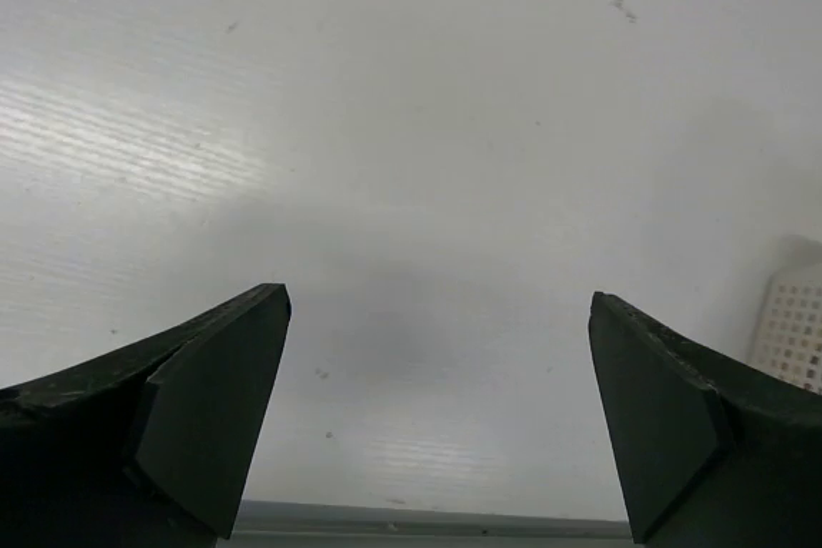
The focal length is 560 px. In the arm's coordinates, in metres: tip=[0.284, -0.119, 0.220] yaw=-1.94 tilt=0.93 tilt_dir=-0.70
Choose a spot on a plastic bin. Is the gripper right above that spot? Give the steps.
Plastic bin: at (818, 305)
Going straight down, the gripper lands at: (312, 257)
Error right in the picture ≈ 0.368 m
Error up in the picture ≈ -0.038 m
Picture right, in the arm's axes = (cos(yaw), sin(yaw)) = (cos(-1.94), sin(-1.94)) = (-0.361, -0.933)
Picture up, in the arm's axes = (-sin(yaw), cos(yaw)) = (0.933, -0.361)
Move = error right × picture right + error up × picture up = 0.368 × (-0.361, -0.933) + (-0.038) × (0.933, -0.361) = (-0.168, -0.330) m
Goal = tip + move = (0.284, -0.119) + (-0.168, -0.330) = (0.116, -0.449) m
Length of the move = √((-0.168)² + (-0.330)²) = 0.370 m
Lined up (within 0.02 m)? 0.370 ≥ 0.02, so no
